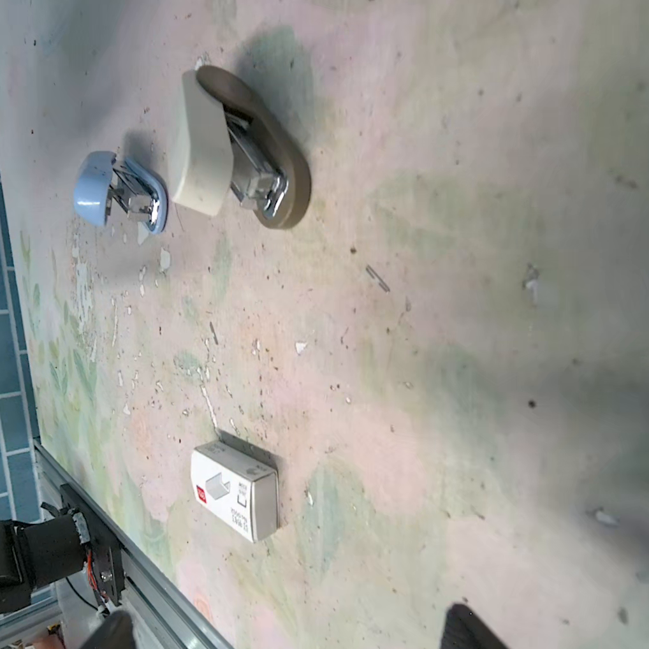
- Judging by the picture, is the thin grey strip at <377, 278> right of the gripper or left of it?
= right
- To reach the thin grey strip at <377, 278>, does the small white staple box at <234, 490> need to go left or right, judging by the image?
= right
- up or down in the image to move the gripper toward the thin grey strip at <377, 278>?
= up
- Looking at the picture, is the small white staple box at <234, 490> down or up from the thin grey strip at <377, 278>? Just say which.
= down
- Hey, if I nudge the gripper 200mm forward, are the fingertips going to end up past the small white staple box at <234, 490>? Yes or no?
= yes
